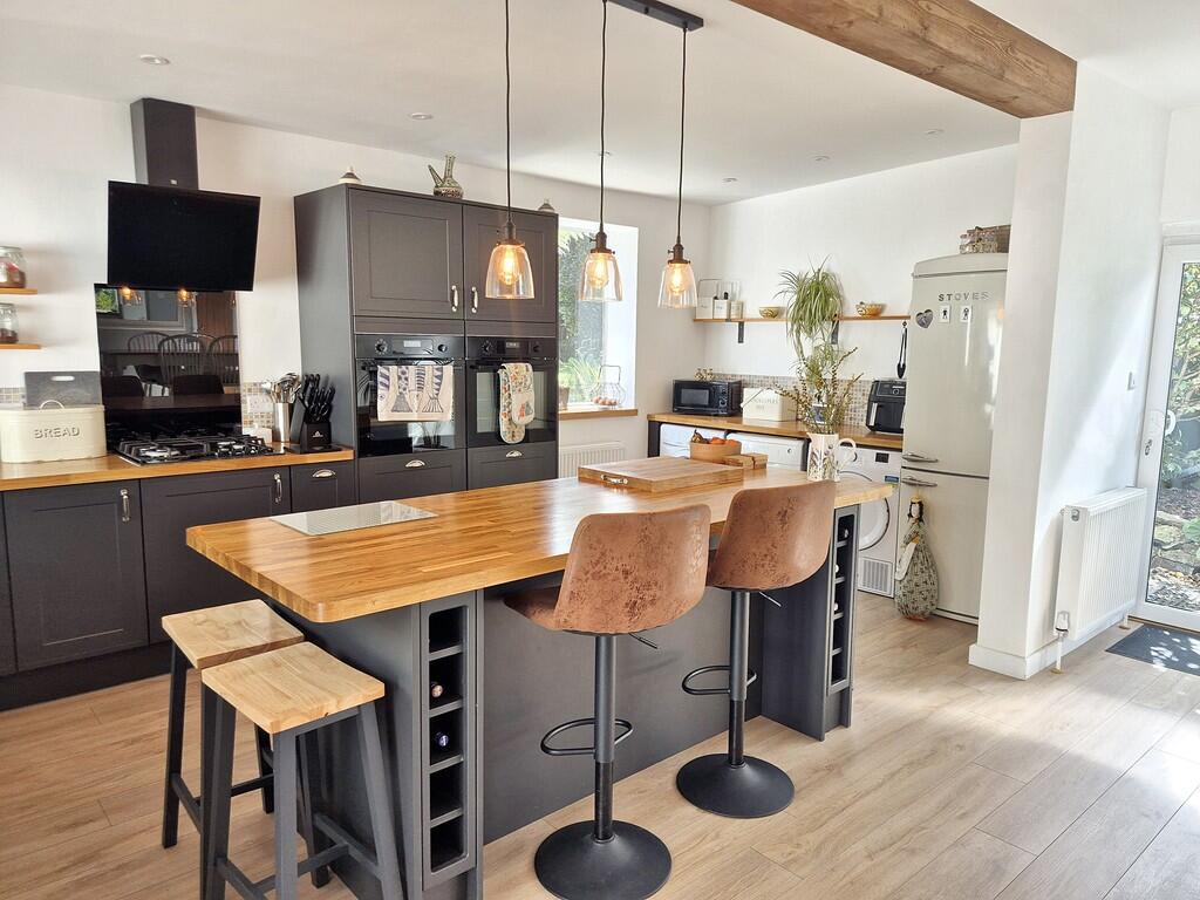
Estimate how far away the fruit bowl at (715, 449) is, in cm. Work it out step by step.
Edges: (689, 450), (741, 452)
Actual size ≈ 23.2 cm
Size in pixels = √((741 − 689)² + (452 − 450)²) = 52 px
Focal length ≈ 800 px
Depth = focal length × actual size / size in pixels = 800 × 23.2 / 52 = 356.9 cm
